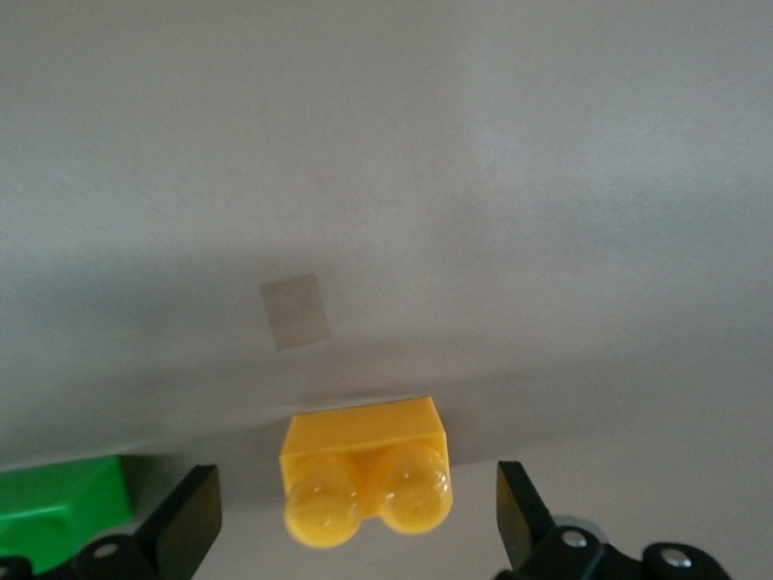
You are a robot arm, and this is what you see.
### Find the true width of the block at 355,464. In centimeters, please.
Something like 6.0 cm.

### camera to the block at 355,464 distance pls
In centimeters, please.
Approximately 17.0 cm.

